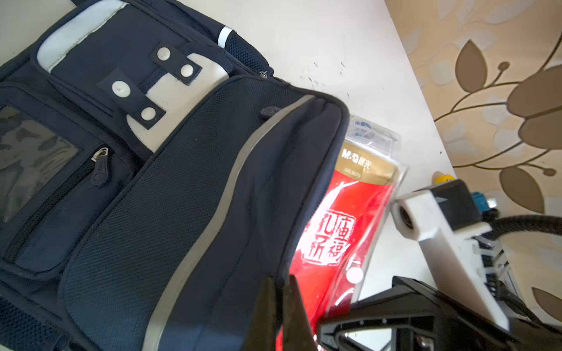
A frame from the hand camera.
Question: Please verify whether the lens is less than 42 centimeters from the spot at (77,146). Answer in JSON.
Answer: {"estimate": true}

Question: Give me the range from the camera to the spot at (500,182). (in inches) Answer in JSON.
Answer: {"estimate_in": 19.0}

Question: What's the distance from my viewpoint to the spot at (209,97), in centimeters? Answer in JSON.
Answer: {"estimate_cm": 19.8}

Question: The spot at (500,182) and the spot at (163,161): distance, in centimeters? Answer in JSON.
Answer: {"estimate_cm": 71.8}

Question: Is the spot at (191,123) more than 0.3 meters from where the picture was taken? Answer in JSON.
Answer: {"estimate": false}

